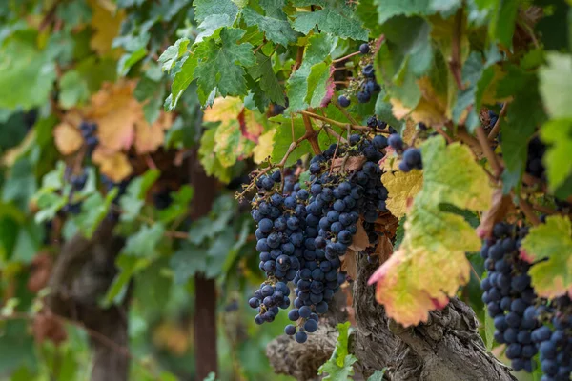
### Estimate the distance that separates the hanging grape bunch near (316,229) and the yellow grape leaf near (435,235). Report lengths in centimetres.
16.5 centimeters.

### Range to the yellow grape leaf near (435,235)? Report lengths in centimetres.
89.5 centimeters.

### Estimate depth: the grape stem near (340,123). Report lengths in centimetres.
109.1 centimeters.

